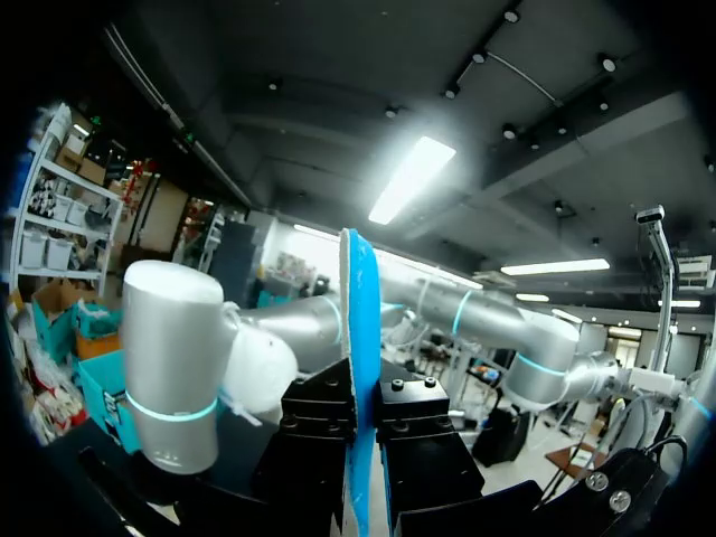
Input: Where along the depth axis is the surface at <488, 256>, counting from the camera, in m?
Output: 4.44
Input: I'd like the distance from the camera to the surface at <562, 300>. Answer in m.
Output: 4.70
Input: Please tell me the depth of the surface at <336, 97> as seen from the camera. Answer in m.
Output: 1.96
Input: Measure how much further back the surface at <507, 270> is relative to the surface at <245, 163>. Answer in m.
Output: 0.66
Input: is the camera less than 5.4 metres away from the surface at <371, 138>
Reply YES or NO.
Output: YES
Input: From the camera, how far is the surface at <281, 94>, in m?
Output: 2.00
